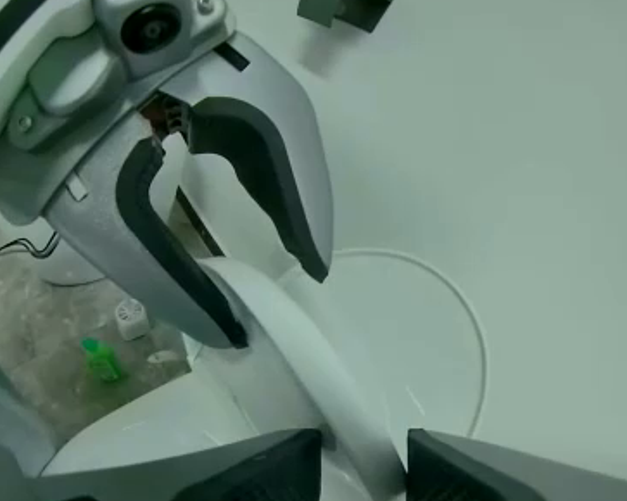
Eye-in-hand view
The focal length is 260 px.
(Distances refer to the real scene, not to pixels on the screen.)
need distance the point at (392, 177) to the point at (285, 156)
Roughly 18.7 inches
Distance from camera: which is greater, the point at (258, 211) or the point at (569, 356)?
The point at (258, 211)
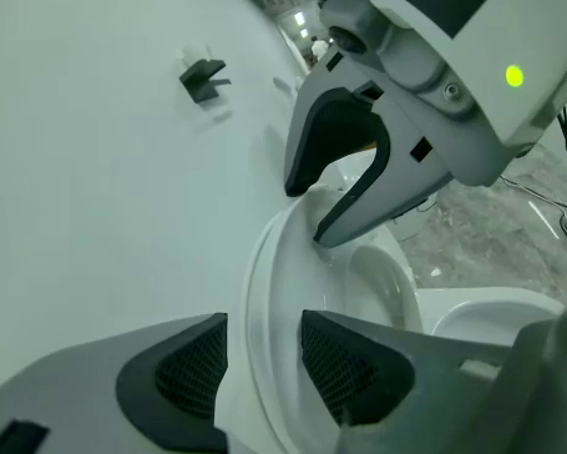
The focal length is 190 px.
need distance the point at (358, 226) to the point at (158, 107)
Roughly 20.7 inches
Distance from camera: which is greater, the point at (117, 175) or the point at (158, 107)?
The point at (158, 107)
